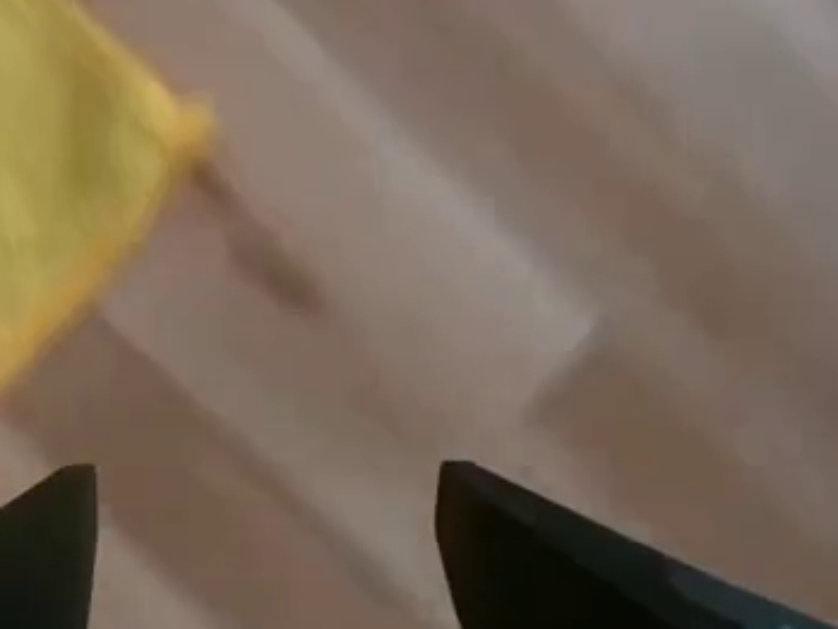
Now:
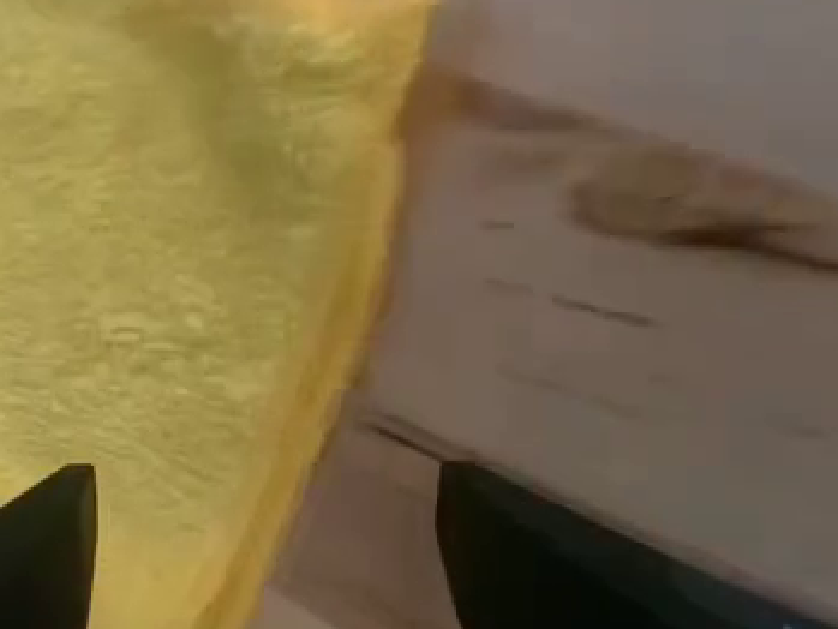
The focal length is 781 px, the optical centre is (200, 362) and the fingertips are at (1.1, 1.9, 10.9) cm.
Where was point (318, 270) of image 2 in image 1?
[102, 229]
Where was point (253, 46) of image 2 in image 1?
[119, 104]
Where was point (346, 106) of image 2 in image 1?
[153, 156]
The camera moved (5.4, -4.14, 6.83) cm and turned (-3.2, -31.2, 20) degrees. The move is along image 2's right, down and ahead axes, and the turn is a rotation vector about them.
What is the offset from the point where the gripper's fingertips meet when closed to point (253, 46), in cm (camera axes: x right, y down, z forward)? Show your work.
Match in image 1: (119, 104)
Lens distortion: small
Corrected for the turn = (119, 104) rotated by (3.2, 31.2, -20) degrees = (456, 5)
Parallax in x = 456 - 253 = 203 px
Pixels from centre = 456 - 200 = 256 px
Depth = (focal length * move right - pixels from centre * move ahead) / parallax = (781 * 5.4 - 256 * 6.83) / 203 = (4217.4 - 1748.48) / 203 = 2468.92 / 203 = 12.2 cm
Right of the camera = (x - centre x) * depth / focal length = (253 - 200) * 12.2 / 781 = 0.8 cm
Down from the camera = (y - centre y) * depth / focal length = (46 - 362) * 12.2 / 781 = -4.9 cm
From the fingertips = (right, down, depth) - fingertips = (0.8, -4.9, 12.2) - (1.1, 1.9, 10.9) = (-0.3, -6.8, 1.3) cm
Is that point where the fingertips would close? no
